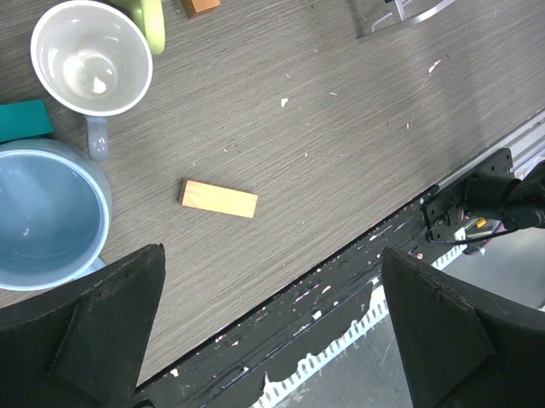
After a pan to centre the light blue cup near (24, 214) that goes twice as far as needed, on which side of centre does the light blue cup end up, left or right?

right

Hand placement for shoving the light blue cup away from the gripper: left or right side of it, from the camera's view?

right

